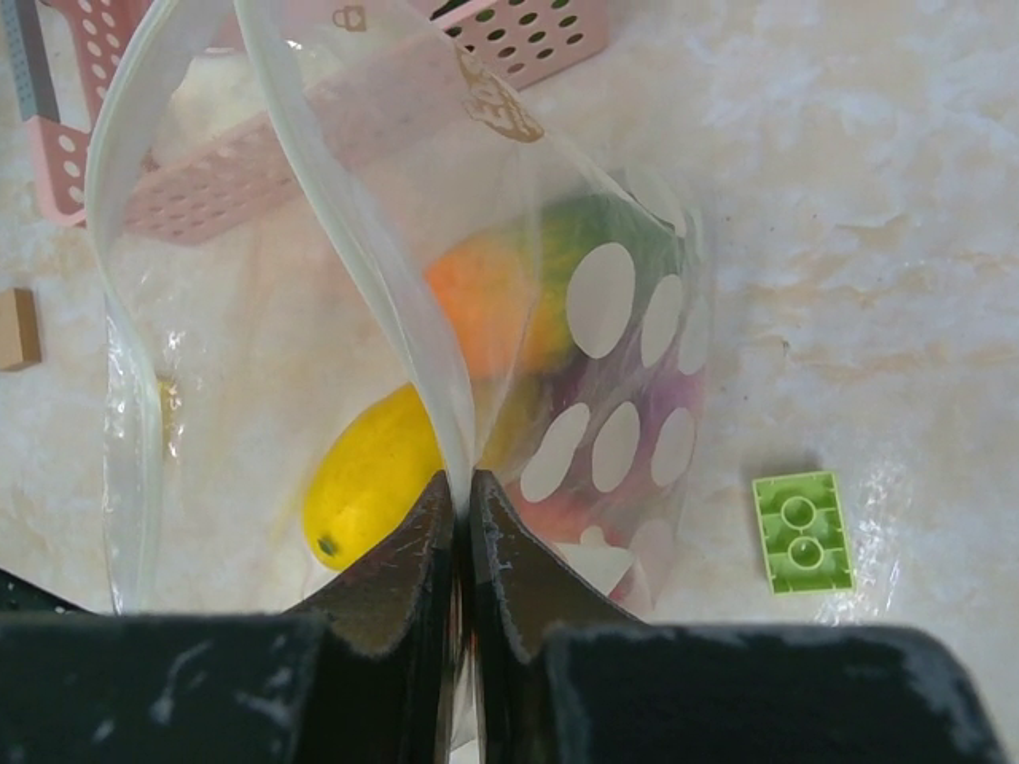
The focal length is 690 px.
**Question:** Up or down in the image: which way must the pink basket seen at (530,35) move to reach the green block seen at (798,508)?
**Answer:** Down.

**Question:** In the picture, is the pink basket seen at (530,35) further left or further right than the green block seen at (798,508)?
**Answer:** Left.

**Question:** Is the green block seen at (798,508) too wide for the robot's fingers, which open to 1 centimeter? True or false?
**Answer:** True.

